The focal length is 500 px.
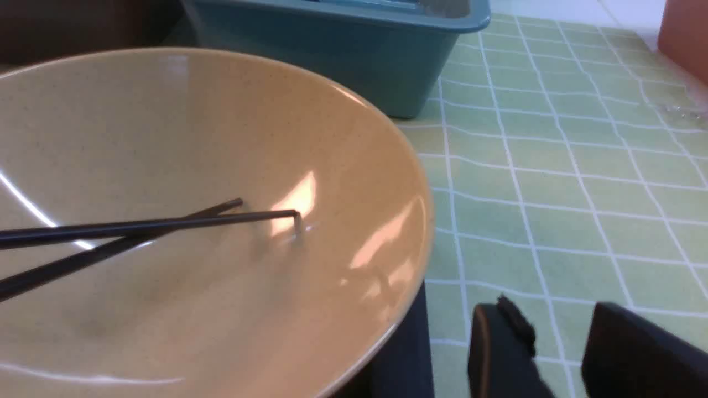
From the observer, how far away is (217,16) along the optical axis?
0.313m

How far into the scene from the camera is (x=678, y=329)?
9.47 inches

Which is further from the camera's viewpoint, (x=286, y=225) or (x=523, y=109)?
(x=523, y=109)

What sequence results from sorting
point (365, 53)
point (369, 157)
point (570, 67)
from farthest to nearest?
point (570, 67) > point (365, 53) > point (369, 157)

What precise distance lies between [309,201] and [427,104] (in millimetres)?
173

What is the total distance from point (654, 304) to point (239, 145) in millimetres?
222

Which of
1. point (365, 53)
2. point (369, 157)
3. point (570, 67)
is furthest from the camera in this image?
point (570, 67)

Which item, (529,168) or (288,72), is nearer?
(288,72)

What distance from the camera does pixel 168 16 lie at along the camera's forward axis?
414 mm

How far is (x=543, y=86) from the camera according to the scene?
409mm

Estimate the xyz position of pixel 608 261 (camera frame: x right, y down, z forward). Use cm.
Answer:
(13.7, 3.0, 27.0)

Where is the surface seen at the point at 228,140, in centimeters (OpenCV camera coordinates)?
(-6.2, -3.3, 25.1)

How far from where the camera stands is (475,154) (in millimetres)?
333

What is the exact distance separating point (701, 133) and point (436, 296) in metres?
0.272

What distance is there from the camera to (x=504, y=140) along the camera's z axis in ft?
1.143

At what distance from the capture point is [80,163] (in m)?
0.233

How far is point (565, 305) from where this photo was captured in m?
0.246

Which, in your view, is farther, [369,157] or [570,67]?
[570,67]

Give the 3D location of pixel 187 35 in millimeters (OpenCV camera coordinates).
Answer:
(-135, -140, 411)

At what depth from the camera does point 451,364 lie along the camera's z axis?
21.8 centimetres

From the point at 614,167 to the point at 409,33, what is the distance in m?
0.162

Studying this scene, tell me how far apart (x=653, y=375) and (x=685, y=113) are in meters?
0.373

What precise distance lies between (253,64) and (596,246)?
0.206 metres
